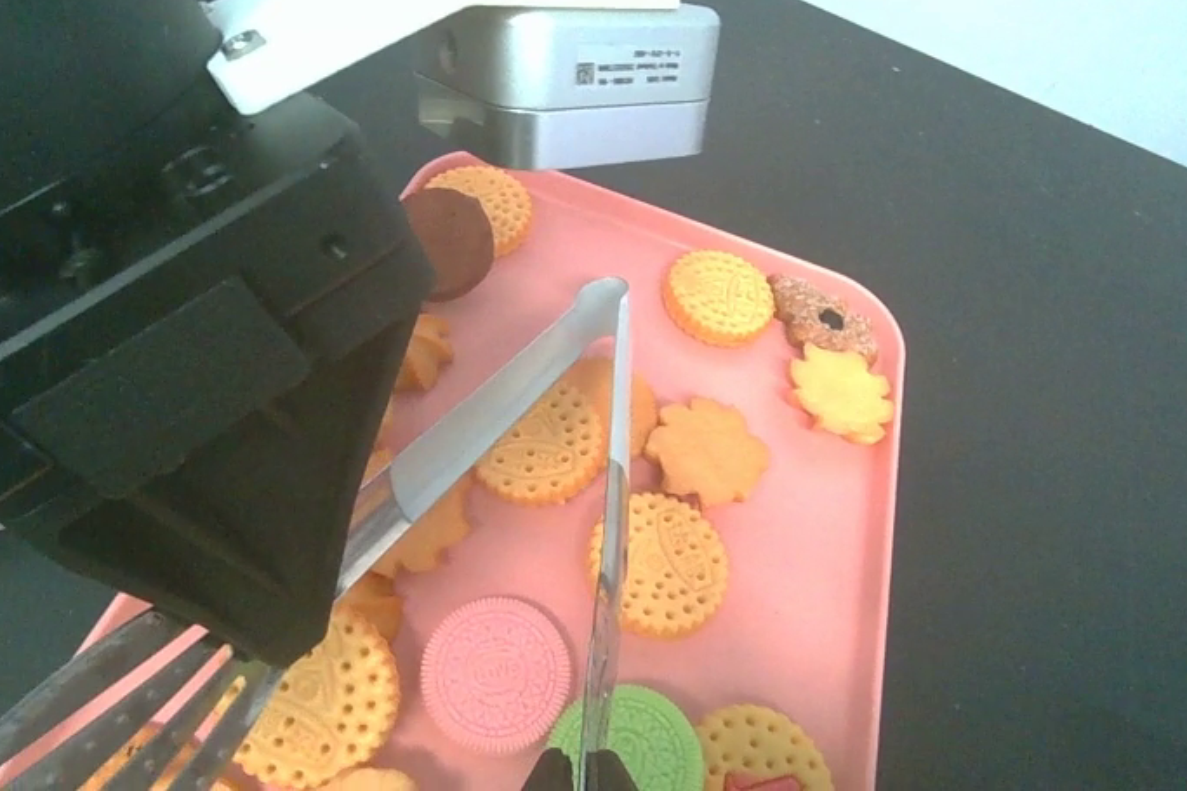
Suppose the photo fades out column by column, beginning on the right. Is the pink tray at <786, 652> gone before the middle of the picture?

yes

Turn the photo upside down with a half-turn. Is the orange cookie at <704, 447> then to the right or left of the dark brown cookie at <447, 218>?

left

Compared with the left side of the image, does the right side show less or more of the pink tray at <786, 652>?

more

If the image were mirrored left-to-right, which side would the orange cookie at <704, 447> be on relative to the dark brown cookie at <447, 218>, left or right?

left

